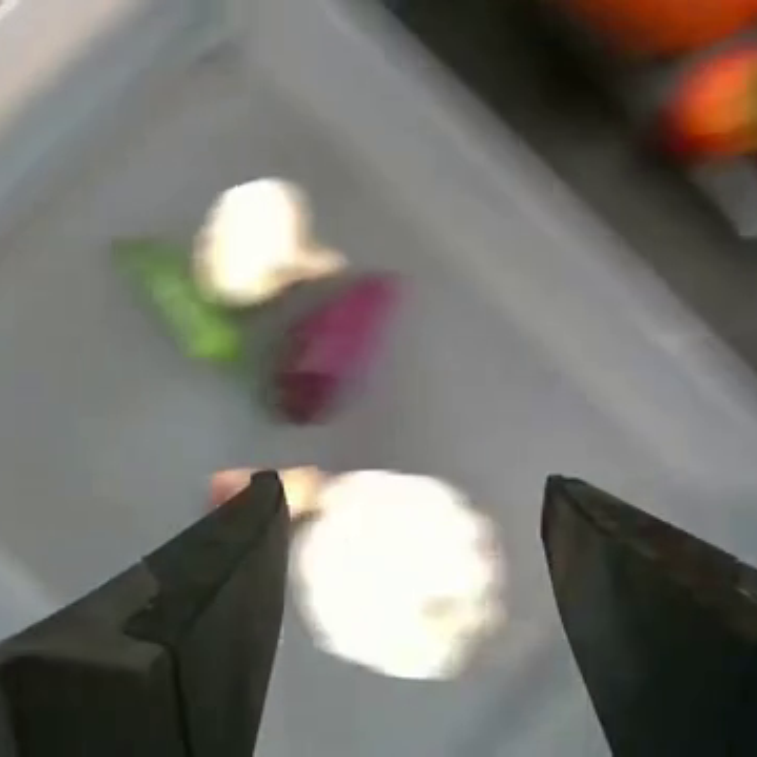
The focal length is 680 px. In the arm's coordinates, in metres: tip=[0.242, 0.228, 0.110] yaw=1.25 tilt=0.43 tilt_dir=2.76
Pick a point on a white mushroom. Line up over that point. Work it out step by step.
White mushroom: pixel (394, 573)
Where the gripper would land: (384, 474)
Gap right in the image ≈ 0.002 m
Gap up in the image ≈ -0.026 m
Image right, in the arm's axes = (cos(yaw), sin(yaw)) = (cos(1.25), sin(1.25)) = (0.315, 0.949)
Image up, in the arm's axes = (-sin(yaw), cos(yaw)) = (-0.949, 0.315)
Move = gap right · image right + gap up · image up = 0.002 · (0.315, 0.949) + (-0.026) · (-0.949, 0.315) = (0.025, -0.006) m
New position = tip + move = (0.242, 0.228) + (0.025, -0.006) = (0.267, 0.222) m
Distance to move = √(0.025² + (-0.006)²) = 0.026 m
Lined up before the move (within 0.02 m)? 0.026 ≥ 0.02, so no
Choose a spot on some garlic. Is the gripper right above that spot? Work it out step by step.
Garlic: pixel (259, 236)
Where the gripper would land: (384, 474)
Gap right in the image ≈ -0.039 m
Gap up in the image ≈ 0.075 m
Image right, in the arm's axes = (cos(yaw), sin(yaw)) = (cos(1.25), sin(1.25)) = (0.315, 0.949)
Image up, in the arm's axes = (-sin(yaw), cos(yaw)) = (-0.949, 0.315)
Move = gap right · image right + gap up · image up = -0.039 · (0.315, 0.949) + 0.075 · (-0.949, 0.315) = (-0.083, -0.013) m
New position = tip + move = (0.242, 0.228) + (-0.083, -0.013) = (0.159, 0.215) m
Distance to move = √((-0.083)² + (-0.013)²) = 0.084 m
Lined up (within 0.02 m)? 0.084 ≥ 0.02, so no
